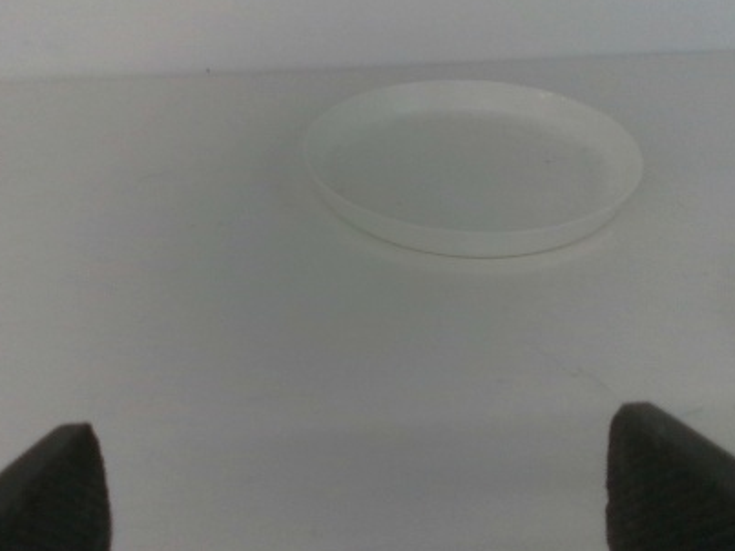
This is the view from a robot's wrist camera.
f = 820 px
Depth reading at the white bowl located at (473,165)?
=> 482 millimeters
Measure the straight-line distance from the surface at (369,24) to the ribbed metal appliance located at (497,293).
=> I don't see any ribbed metal appliance in this image.
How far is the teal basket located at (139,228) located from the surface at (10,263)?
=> The camera can't see the teal basket from here.
